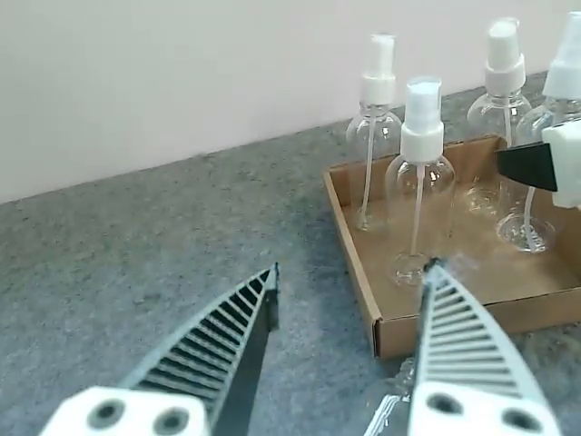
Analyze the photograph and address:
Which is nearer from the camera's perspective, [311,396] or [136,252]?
[311,396]

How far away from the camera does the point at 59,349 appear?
29.5cm

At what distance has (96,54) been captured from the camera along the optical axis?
0.39 metres

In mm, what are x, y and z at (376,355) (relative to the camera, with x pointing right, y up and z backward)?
(53, -84, -250)

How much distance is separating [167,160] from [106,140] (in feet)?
0.21

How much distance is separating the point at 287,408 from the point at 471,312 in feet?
0.56

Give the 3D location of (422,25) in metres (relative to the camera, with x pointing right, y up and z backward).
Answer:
(0.140, 0.201, -0.433)

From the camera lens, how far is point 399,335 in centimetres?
23.5

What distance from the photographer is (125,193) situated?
0.43 meters

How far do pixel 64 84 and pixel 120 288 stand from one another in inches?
8.45

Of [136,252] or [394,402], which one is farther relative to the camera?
[136,252]

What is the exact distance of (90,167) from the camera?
456mm

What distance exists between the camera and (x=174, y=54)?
404mm

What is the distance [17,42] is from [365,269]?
36.7cm

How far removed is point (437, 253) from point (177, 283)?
0.653 feet

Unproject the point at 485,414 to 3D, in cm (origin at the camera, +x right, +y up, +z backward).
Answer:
(3.4, -3.4, -7.1)

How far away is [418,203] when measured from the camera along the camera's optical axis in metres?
0.25

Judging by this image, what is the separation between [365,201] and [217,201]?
0.15 m

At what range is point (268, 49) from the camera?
417mm

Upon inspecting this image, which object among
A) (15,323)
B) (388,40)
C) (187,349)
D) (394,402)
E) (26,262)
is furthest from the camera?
(26,262)

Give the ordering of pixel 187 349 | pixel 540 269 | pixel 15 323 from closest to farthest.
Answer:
pixel 187 349 → pixel 540 269 → pixel 15 323

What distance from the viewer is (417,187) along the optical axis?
0.24 meters
